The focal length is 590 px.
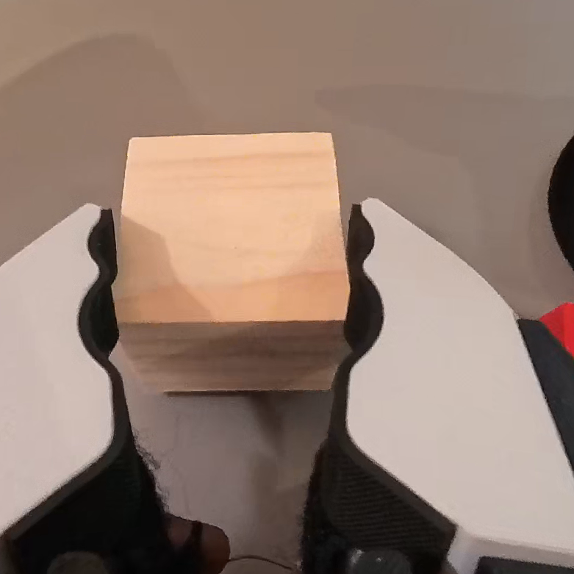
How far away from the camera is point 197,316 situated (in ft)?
0.406

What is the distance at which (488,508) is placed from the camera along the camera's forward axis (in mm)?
70

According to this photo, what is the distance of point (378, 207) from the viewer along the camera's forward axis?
0.401 ft

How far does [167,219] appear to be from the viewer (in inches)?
5.15

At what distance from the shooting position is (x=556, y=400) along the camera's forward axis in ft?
0.272

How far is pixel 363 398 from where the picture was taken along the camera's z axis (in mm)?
81
